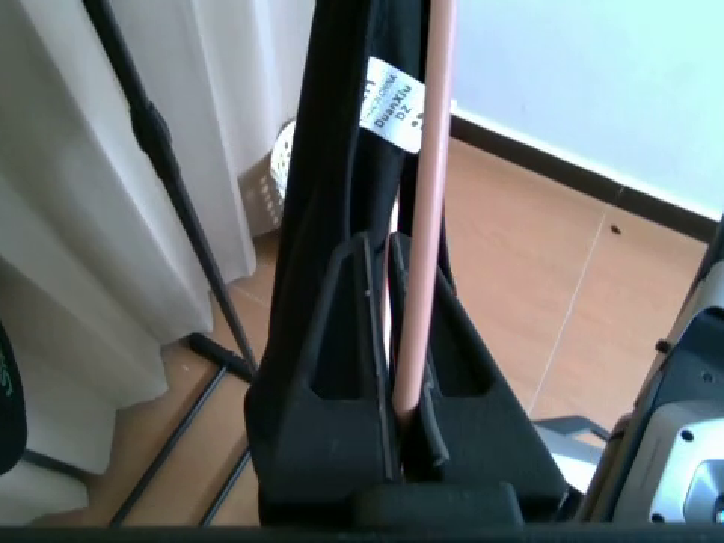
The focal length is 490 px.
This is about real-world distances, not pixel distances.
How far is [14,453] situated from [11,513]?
0.502 m

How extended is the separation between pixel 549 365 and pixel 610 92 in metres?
0.699

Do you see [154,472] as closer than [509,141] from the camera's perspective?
Yes

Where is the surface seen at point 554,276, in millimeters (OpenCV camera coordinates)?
(524, 13, 1362)

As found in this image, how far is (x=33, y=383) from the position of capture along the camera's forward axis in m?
0.799

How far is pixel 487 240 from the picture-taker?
1422 millimetres

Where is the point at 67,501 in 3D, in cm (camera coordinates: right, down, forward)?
(-59.7, 46.5, 96.5)

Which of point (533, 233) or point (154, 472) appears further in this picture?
point (533, 233)

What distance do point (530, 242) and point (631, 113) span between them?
408 millimetres

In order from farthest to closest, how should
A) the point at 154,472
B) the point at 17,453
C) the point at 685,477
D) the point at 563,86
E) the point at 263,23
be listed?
1. the point at 563,86
2. the point at 154,472
3. the point at 263,23
4. the point at 17,453
5. the point at 685,477

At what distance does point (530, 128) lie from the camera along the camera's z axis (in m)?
1.432

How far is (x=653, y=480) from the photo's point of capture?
293 millimetres

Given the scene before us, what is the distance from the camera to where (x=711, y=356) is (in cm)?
34.1

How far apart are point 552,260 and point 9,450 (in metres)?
1.285

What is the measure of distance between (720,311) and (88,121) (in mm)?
681

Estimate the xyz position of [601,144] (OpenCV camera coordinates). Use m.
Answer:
(0.654, -0.351, 1.364)

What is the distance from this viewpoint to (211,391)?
115.9 centimetres

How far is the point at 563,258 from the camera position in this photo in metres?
1.394

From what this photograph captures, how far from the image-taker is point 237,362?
3.850 ft

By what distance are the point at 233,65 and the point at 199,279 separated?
46.4 centimetres

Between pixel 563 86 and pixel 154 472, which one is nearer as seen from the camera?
pixel 154 472

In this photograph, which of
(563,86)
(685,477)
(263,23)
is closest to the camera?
(685,477)

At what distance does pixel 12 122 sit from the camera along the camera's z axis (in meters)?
0.582
